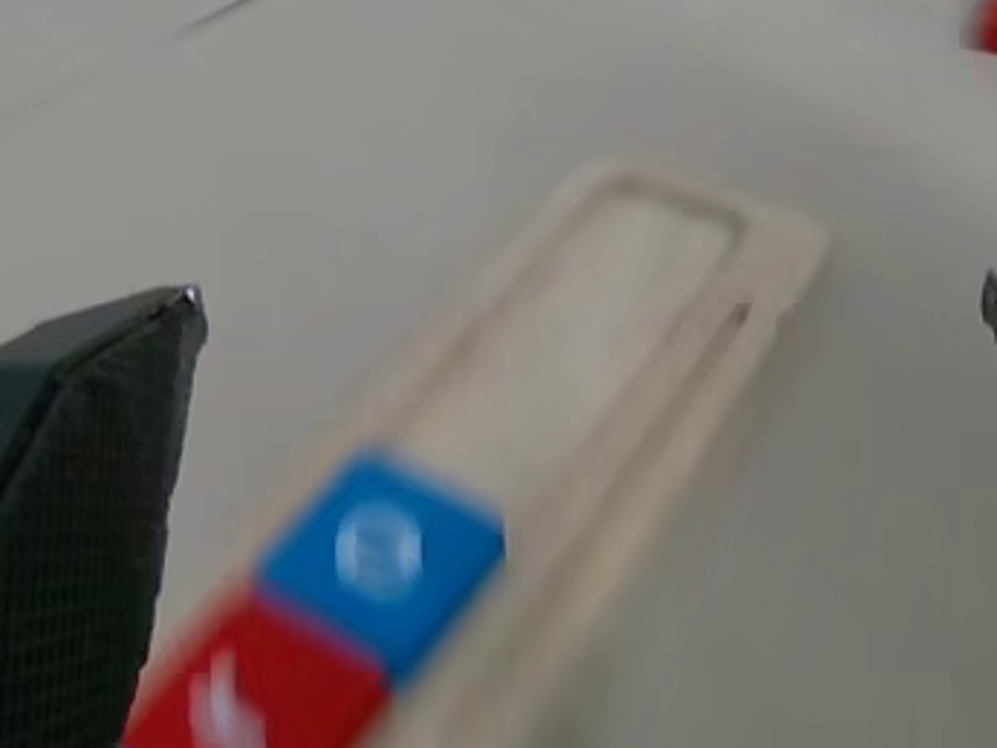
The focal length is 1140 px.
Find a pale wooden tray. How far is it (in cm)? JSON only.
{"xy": [570, 394], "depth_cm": 21.8}
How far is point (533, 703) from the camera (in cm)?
17.2
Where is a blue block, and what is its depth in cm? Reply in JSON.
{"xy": [391, 553], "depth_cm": 18.1}
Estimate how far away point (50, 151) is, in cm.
28.6
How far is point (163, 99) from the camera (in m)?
0.303
